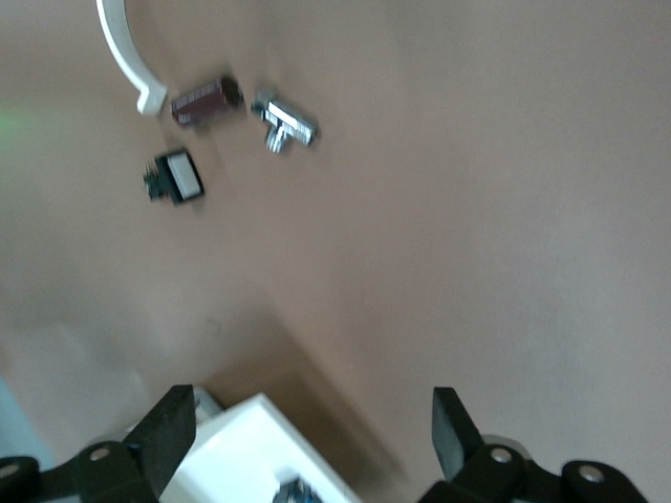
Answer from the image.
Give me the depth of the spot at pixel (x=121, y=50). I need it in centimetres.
36.6 cm
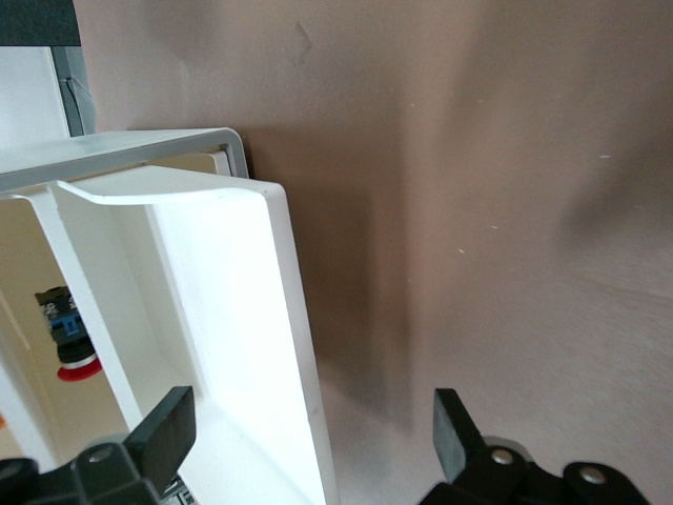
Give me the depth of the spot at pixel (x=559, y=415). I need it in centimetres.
21.6 cm
